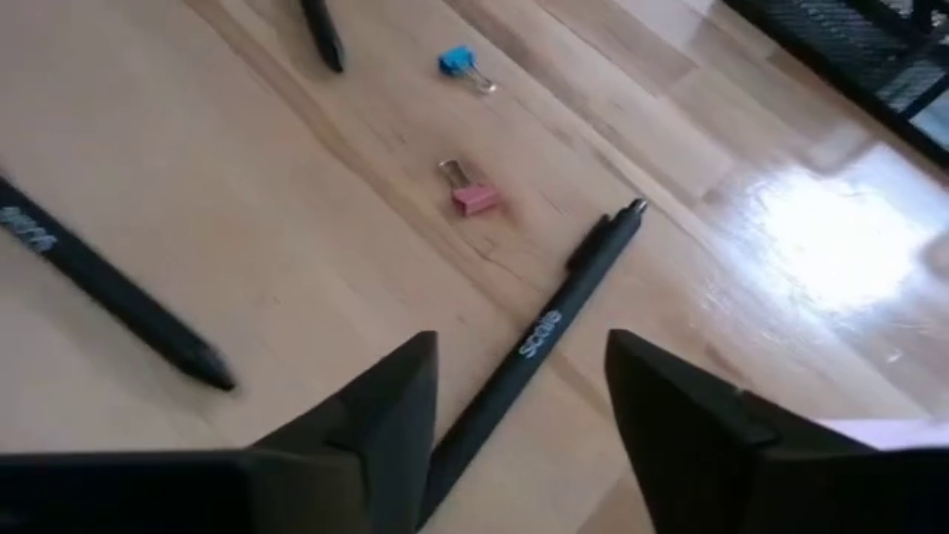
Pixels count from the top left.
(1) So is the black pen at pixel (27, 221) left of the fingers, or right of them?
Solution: Left for the black pen at pixel (27, 221).
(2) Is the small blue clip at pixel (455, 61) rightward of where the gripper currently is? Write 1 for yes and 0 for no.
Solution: 0
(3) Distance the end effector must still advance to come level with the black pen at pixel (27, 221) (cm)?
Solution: About 3.3 cm, forward only.
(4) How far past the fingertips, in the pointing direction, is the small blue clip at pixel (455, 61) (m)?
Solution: 0.126 m more.
